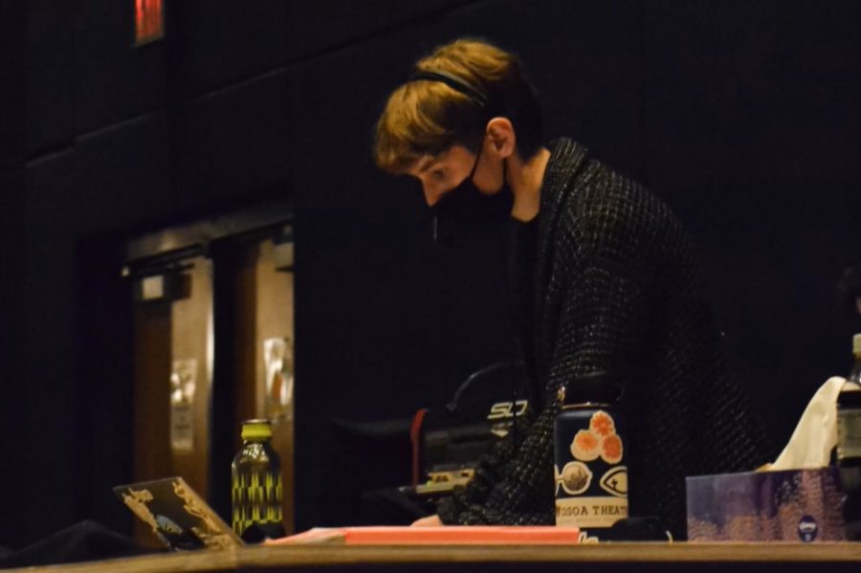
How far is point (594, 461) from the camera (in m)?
5.24
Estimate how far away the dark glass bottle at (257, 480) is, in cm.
609.0
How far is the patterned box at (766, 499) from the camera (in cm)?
503.6
